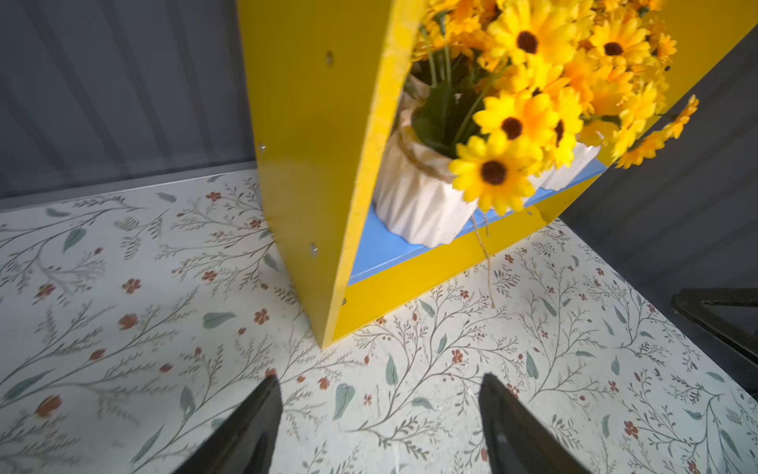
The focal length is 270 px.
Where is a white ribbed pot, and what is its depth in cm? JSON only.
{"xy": [424, 211], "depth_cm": 21.1}
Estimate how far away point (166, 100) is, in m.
0.346
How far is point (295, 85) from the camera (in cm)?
15.0
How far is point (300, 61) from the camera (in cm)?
13.7
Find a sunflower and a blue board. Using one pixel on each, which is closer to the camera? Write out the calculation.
Sunflower: pixel (490, 170), depth ≈ 12.0 cm
Blue board: pixel (385, 249), depth ≈ 22.3 cm
Depths: 12.0 < 22.3
Closer: sunflower
